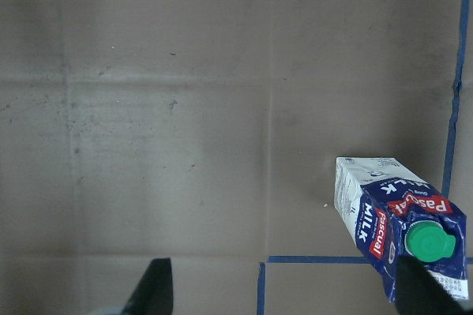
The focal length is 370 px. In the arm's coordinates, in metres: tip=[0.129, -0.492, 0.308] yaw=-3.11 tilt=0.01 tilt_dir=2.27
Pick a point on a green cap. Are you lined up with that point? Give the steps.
Green cap: at (429, 243)
Spot straight below the gripper: (264, 153)
Gap right in the picture ≈ 0.124 m
Gap up in the picture ≈ -0.044 m
Picture right, in the arm's axes = (cos(yaw), sin(yaw)) = (cos(-3.11), sin(-3.11)) = (-1.000, -0.032)
Picture up, in the arm's axes = (-sin(yaw), cos(yaw)) = (0.032, -1.000)
Move = gap right × picture right + gap up × picture up = 0.124 × (-1.000, -0.032) + (-0.044) × (0.032, -1.000) = (-0.125, 0.040) m
Target = tip + move = (0.129, -0.492) + (-0.125, 0.040) = (0.004, -0.452) m
Distance to move = √((-0.125)² + 0.040²) = 0.131 m
Lined up (within 0.02 m)? 0.131 ≥ 0.02, so no
